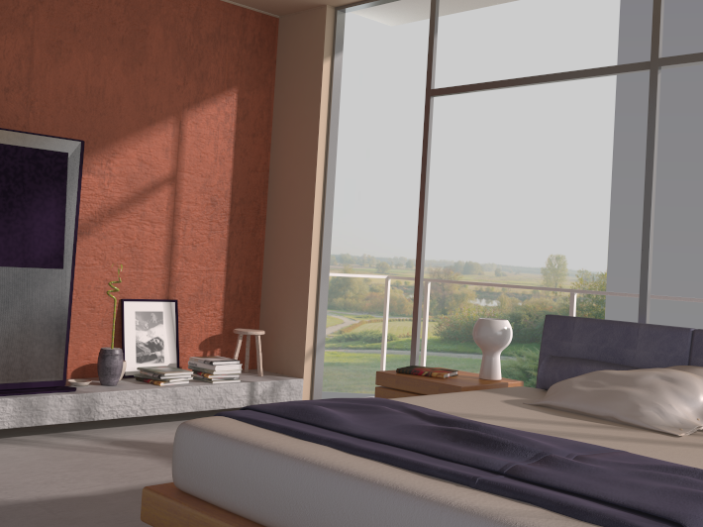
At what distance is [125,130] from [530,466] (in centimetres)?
445

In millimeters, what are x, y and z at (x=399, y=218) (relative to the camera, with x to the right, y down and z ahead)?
(1309, -1230, 23855)

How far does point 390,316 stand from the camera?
23840 millimetres

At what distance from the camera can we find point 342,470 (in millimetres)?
2643

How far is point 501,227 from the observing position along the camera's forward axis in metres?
24.1

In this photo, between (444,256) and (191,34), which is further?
(444,256)

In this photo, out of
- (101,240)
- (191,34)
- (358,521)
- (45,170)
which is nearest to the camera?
(358,521)

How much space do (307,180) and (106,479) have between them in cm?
301

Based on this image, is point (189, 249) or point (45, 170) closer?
point (45, 170)

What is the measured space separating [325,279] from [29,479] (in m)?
2.91

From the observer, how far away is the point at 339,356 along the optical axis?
23743mm

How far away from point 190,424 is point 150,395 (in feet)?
8.87

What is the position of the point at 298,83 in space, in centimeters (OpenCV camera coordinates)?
(-42, -143, 694)

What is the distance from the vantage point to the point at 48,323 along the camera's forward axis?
17.8 feet

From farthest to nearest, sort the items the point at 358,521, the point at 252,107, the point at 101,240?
1. the point at 252,107
2. the point at 101,240
3. the point at 358,521

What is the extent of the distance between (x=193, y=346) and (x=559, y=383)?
3.41m

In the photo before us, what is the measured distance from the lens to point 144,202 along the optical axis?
20.9 ft

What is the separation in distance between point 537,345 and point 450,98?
23.6 feet

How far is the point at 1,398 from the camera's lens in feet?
16.8

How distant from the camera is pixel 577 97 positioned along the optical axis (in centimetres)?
2422

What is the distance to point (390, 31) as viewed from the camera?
23798 millimetres

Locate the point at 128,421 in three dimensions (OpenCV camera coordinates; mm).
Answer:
(-1528, 1079, 6078)

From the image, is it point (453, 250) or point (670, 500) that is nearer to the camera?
point (670, 500)
